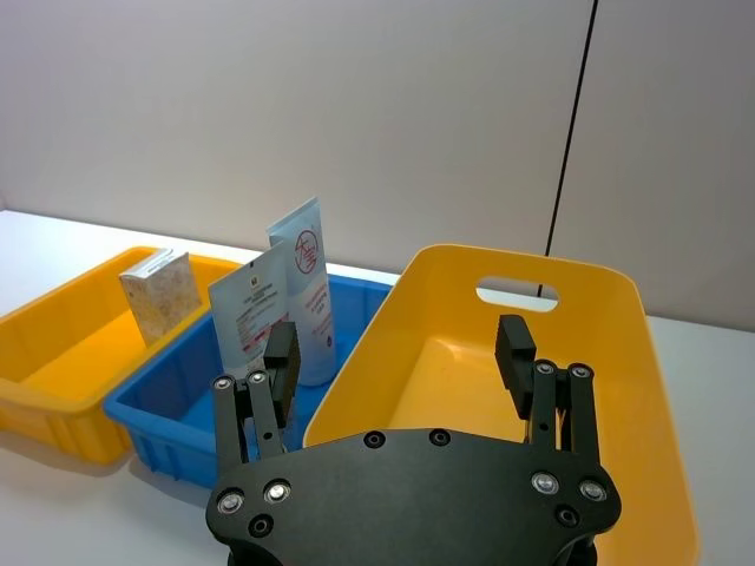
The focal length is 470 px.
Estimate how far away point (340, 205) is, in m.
0.639
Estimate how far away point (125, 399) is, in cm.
35.3
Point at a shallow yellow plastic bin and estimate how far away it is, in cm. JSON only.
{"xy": [59, 407], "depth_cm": 33.9}
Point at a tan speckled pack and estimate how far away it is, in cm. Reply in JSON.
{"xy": [161, 295], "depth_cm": 44.9}
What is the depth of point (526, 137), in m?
0.521
